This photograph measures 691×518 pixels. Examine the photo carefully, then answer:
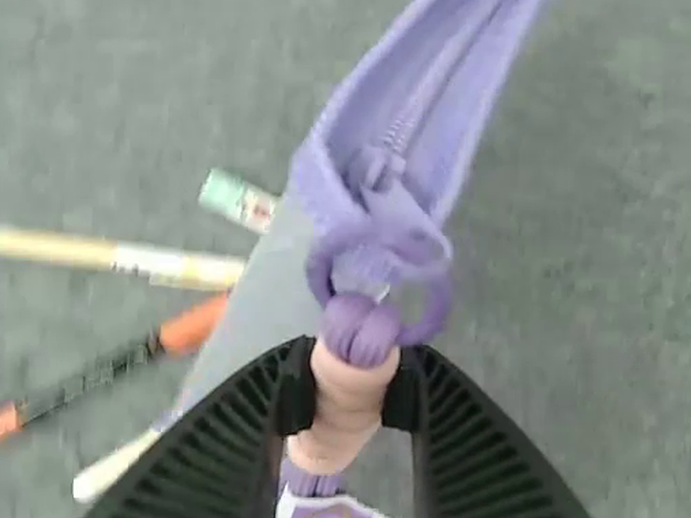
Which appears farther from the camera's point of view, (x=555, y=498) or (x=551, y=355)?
(x=551, y=355)

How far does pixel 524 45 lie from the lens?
348 mm

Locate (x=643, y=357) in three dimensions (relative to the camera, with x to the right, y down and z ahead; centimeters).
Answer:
(16.1, 5.4, 32.3)

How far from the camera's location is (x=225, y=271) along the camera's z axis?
1.039 ft

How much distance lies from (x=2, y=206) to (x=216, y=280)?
11.4 cm

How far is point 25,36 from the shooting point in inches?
13.36

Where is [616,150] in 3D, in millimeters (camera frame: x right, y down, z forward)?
(154, -62, 340)

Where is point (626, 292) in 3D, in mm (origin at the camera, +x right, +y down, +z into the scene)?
(154, 18, 328)

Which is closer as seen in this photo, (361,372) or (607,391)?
(361,372)

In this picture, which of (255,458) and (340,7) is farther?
(340,7)

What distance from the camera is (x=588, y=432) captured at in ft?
1.037

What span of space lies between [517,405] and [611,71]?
7.83 inches

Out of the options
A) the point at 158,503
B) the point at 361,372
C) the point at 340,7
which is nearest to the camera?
the point at 158,503

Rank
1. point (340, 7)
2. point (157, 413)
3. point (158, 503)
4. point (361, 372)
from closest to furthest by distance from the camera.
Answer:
1. point (158, 503)
2. point (361, 372)
3. point (157, 413)
4. point (340, 7)

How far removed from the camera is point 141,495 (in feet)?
0.282

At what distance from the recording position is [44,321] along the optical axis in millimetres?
317

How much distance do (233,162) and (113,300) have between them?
3.64 inches

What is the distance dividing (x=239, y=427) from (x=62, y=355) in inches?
9.65

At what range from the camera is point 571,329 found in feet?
1.064

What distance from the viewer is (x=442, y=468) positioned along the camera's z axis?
0.094 meters

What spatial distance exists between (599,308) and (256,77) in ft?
0.739

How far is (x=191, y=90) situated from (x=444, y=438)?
0.928 ft

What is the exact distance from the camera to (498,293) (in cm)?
32.6
